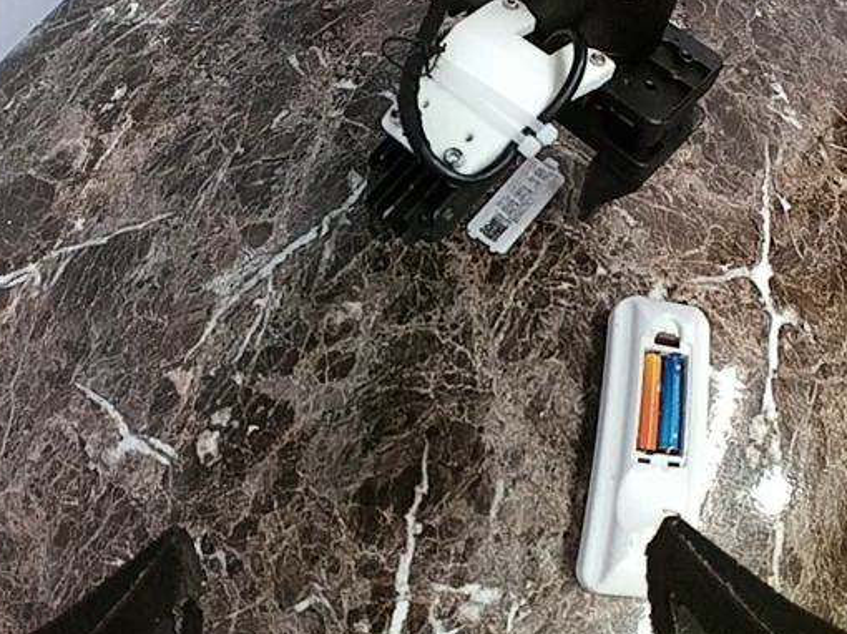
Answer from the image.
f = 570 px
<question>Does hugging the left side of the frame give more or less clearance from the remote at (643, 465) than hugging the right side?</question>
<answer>More.</answer>
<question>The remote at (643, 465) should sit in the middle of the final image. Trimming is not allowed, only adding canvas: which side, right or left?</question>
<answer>Right.</answer>
